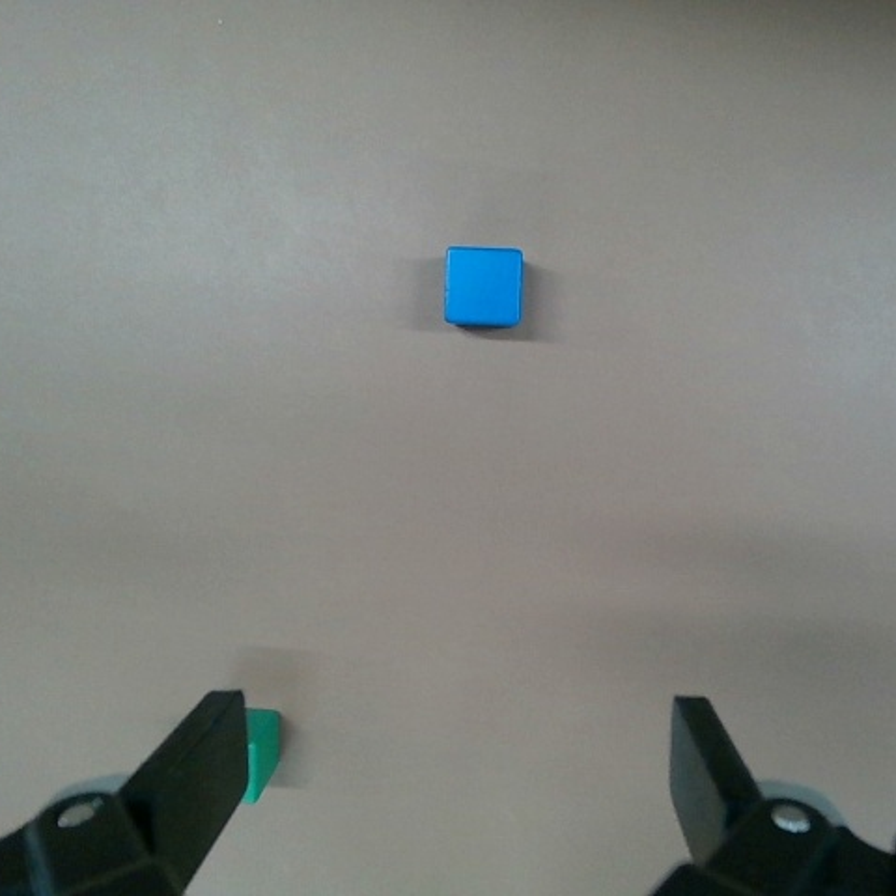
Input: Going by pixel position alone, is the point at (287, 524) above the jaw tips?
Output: Yes.
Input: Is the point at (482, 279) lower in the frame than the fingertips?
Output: No.
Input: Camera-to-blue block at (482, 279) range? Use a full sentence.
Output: The distance between the lens and the blue block at (482, 279) is 47.7 cm.
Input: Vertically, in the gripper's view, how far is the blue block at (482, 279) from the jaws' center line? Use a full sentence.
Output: To bring the jaws onto the blue block at (482, 279) vertically in the wrist view, the gripper should travel 13.6 cm up.
